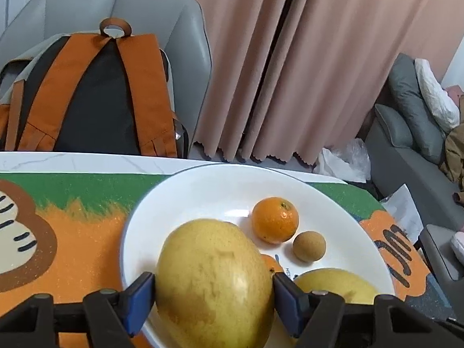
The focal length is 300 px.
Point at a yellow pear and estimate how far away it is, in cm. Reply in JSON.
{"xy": [214, 301], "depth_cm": 11.8}
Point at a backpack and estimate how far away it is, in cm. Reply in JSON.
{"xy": [84, 92], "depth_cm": 44.6}
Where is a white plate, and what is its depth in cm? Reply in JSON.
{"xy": [210, 191], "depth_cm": 24.5}
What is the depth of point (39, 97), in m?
0.41
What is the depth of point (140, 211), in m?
0.20
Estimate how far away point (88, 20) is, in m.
0.51
